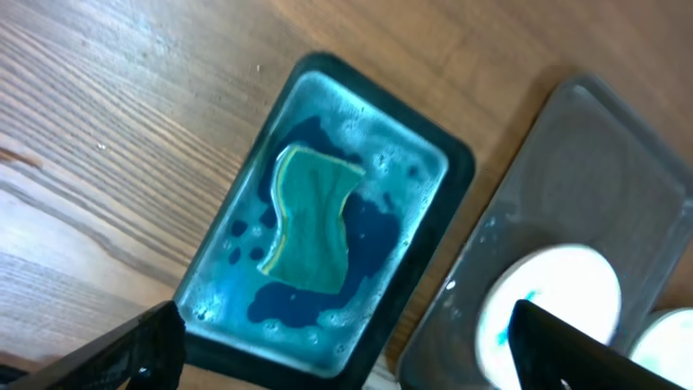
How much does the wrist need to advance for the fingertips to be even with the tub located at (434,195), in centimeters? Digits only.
24.8

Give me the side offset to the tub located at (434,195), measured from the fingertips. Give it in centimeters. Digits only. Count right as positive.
+8.8

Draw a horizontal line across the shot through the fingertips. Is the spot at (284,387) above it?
no

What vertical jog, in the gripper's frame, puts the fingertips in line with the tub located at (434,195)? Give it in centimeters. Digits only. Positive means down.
+8.3

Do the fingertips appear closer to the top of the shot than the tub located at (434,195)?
no

